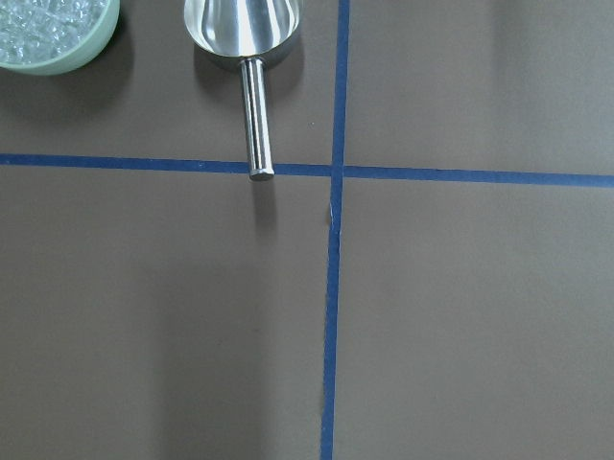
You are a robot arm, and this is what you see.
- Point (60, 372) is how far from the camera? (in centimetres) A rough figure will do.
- 37 centimetres.
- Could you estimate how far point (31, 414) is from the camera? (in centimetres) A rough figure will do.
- 37 centimetres.
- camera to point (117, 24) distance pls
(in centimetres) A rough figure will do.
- 40 centimetres.
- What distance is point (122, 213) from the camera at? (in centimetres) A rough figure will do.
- 38 centimetres.
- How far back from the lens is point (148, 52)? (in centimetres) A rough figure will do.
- 39 centimetres.
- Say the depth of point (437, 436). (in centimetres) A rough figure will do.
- 36 centimetres.
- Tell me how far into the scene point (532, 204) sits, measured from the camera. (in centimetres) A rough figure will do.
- 38 centimetres.
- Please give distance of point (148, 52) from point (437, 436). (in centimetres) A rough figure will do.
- 41 centimetres.
